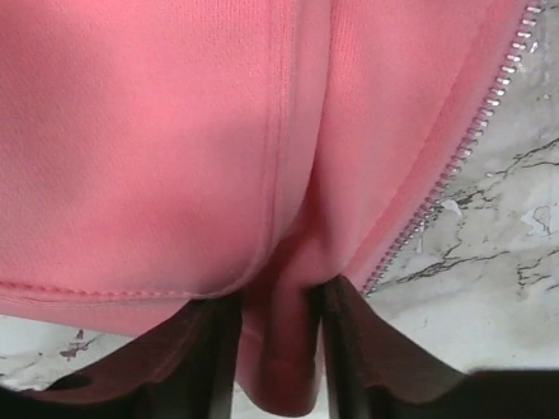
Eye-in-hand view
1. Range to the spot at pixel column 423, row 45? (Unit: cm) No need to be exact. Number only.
11
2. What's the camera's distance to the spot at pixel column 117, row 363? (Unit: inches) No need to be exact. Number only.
3
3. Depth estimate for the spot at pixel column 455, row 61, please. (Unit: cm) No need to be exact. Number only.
11
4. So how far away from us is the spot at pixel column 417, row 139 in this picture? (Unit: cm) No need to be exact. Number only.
12
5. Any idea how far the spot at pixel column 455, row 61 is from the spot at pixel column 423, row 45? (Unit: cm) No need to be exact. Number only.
1
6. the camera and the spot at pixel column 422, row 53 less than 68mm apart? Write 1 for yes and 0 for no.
0
